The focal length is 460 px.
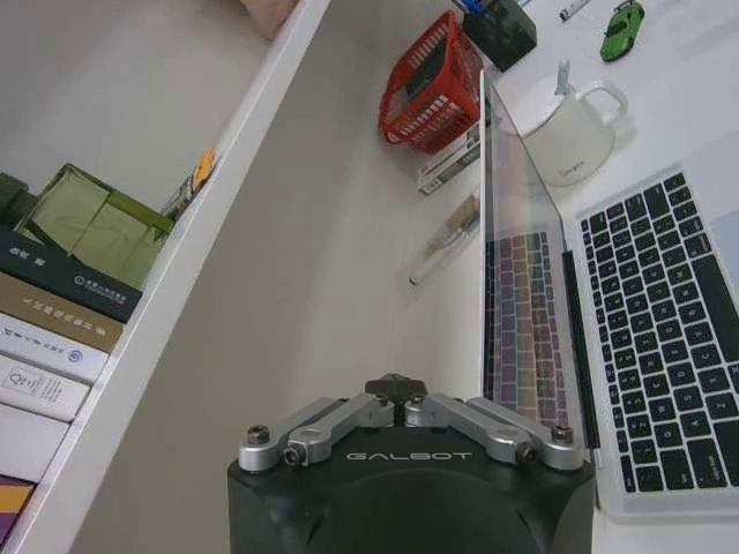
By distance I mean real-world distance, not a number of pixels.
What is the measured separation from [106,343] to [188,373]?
0.20 metres

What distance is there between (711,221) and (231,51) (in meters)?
0.65

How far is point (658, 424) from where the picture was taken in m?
0.30

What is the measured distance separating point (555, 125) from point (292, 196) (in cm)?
33.7

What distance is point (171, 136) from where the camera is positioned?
1.911 ft

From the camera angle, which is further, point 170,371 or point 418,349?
point 418,349

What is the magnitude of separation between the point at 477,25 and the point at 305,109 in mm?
319

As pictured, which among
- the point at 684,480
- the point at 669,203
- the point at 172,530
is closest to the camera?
the point at 684,480

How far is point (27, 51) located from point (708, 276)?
2.366 feet

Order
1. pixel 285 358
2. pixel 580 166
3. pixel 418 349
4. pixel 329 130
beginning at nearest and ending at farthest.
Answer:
pixel 580 166, pixel 285 358, pixel 418 349, pixel 329 130

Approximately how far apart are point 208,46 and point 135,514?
60.8 cm

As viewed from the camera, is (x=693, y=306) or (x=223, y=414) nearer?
(x=693, y=306)

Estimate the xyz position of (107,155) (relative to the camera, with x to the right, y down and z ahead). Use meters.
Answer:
(-0.312, -0.152, 0.534)

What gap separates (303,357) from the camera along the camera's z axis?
54.0cm

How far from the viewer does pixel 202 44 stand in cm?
65.2

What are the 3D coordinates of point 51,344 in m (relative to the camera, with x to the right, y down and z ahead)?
(-0.180, 0.034, 0.253)

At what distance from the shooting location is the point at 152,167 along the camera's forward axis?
55.7cm

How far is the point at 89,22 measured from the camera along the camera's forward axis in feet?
1.87

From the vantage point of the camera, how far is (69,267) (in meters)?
0.27

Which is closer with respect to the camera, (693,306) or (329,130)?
(693,306)

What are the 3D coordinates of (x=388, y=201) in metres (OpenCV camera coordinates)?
(0.028, -0.131, 0.727)

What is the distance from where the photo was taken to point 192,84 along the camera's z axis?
2.048 ft

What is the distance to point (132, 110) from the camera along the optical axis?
1.863 feet
